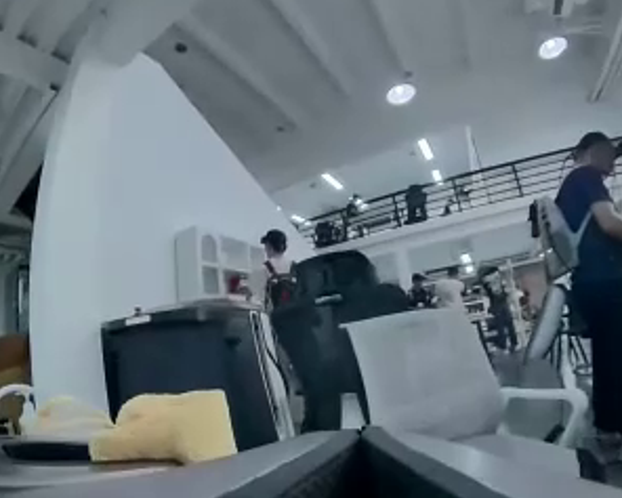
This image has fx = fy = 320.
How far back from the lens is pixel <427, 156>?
That's 636.1 centimetres.

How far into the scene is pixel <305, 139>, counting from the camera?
It's 690.7 centimetres away.

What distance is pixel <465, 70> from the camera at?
Depth: 548.2 centimetres.

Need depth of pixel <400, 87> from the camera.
Close to 516.4 centimetres.

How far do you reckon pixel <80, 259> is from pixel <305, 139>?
627.4 centimetres or so.

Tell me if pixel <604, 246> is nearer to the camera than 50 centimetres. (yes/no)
No.

